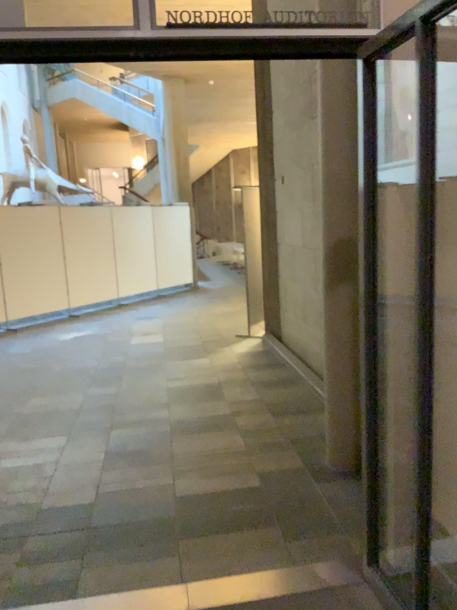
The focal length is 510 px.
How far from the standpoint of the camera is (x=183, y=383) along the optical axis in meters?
4.91

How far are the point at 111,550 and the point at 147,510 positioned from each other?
0.36 m

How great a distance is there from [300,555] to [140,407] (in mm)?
2275

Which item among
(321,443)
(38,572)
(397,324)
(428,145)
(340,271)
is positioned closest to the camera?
(428,145)

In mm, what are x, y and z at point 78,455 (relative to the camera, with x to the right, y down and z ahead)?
(-1018, 1071, 3500)

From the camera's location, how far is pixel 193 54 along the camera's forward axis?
5.97 ft

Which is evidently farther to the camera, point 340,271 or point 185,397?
point 185,397

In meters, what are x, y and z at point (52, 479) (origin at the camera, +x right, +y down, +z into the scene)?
(-1.09, 1.12, 3.19)

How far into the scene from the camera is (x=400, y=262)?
1.97 metres

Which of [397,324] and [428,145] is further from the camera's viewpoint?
[397,324]

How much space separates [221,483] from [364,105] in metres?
2.20

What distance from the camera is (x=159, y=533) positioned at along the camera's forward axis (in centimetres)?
256

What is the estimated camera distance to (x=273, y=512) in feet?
8.85

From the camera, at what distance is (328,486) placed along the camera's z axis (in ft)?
9.58

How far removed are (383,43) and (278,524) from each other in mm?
2200

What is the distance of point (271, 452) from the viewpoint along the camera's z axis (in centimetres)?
339

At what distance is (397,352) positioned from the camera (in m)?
2.04

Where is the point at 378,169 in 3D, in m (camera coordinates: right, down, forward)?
(0.59, -0.50, 2.00)

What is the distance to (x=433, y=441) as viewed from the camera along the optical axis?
1.63 meters

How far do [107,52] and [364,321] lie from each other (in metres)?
1.47

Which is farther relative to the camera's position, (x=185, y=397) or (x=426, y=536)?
(x=185, y=397)

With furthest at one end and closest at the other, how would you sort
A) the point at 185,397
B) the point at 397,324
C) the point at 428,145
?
the point at 185,397, the point at 397,324, the point at 428,145

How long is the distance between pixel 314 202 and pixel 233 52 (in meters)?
3.06
